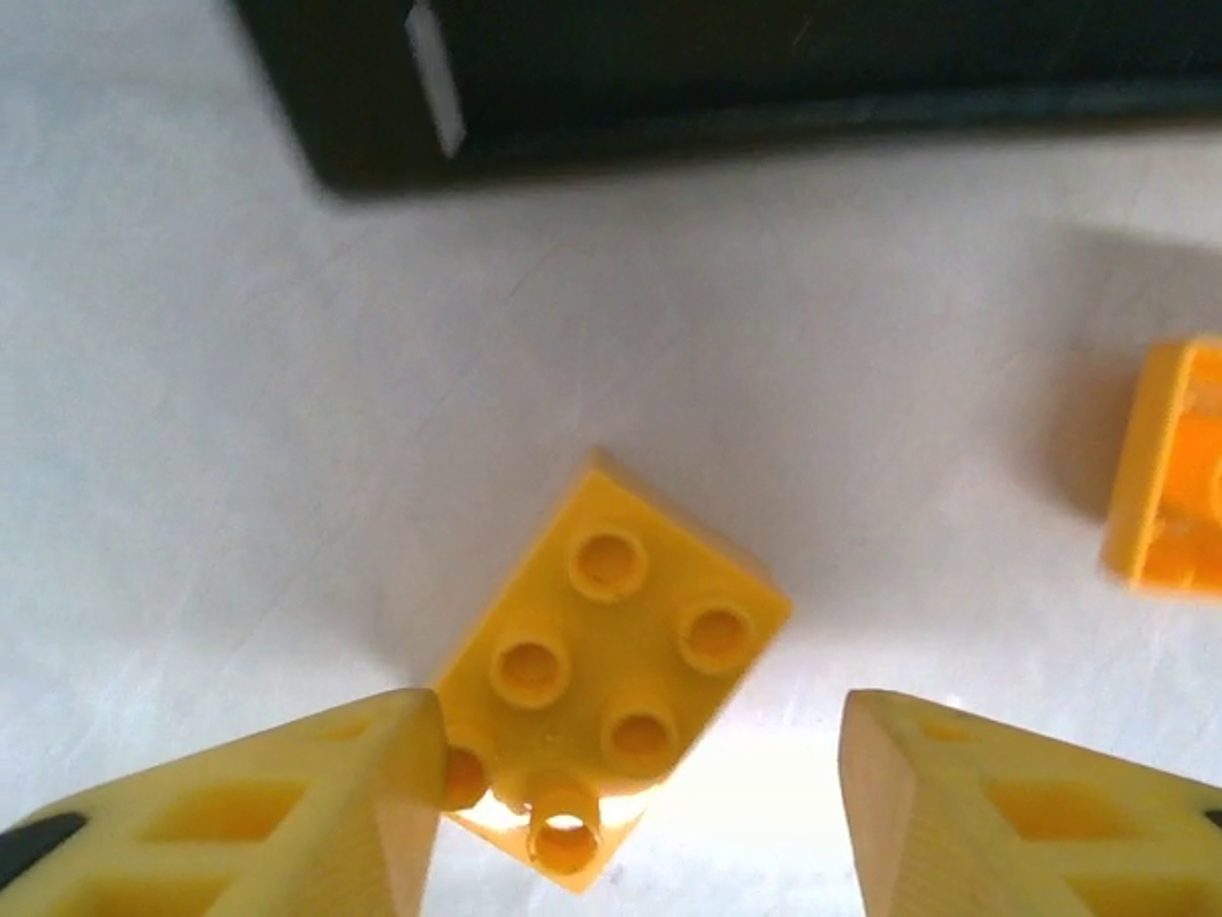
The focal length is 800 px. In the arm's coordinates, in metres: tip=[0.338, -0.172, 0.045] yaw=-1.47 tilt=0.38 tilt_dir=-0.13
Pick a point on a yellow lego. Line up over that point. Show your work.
Yellow lego: pixel (632, 622)
Spot straight below the gripper: (638, 715)
Offset right in the picture: about -0.001 m
Offset up in the picture: about 0.011 m
Picture right, in the arm's axes = (cos(yaw), sin(yaw)) = (cos(-1.47), sin(-1.47)) = (0.101, -0.995)
Picture up, in the arm's axes = (-sin(yaw), cos(yaw)) = (0.995, 0.101)
Move = offset right * picture right + offset up * picture up = -0.001 * (0.101, -0.995) + 0.011 * (0.995, 0.101) = (0.011, 0.002) m
New position = tip + move = (0.338, -0.172) + (0.011, 0.002) = (0.349, -0.170) m
Distance to move = sqrt(0.011^2 + 0.002^2) = 0.011 m
Already lined up (within 0.02 m)? 0.011 < 0.02, so yes
